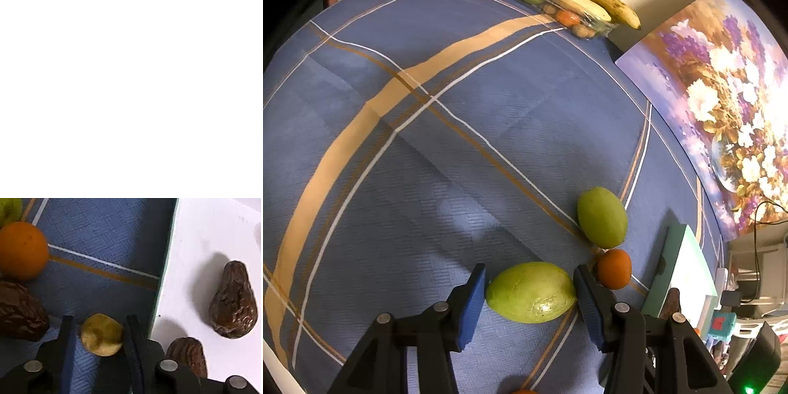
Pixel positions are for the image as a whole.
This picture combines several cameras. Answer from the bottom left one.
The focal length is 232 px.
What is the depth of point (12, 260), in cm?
12.4
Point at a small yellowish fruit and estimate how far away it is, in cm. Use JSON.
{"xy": [101, 335], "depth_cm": 11.6}
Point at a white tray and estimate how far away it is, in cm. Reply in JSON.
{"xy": [231, 215], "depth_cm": 17.3}
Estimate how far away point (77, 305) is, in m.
0.143
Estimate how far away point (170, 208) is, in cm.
17.2
